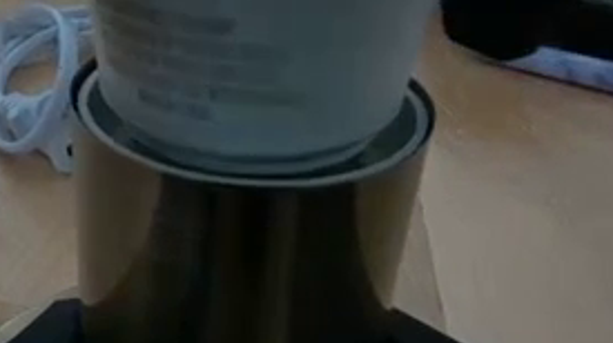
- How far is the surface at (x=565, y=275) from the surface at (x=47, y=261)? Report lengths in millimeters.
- Looks like 126 millimeters.
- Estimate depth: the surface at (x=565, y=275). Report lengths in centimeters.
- Estimated at 18.9 centimeters.
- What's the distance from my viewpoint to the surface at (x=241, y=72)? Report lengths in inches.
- Maybe 2.7 inches.
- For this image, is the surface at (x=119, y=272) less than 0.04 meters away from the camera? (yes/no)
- No.
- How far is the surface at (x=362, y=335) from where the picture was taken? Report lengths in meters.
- About 0.088 meters from the camera.
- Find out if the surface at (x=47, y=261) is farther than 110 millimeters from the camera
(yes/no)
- Yes.
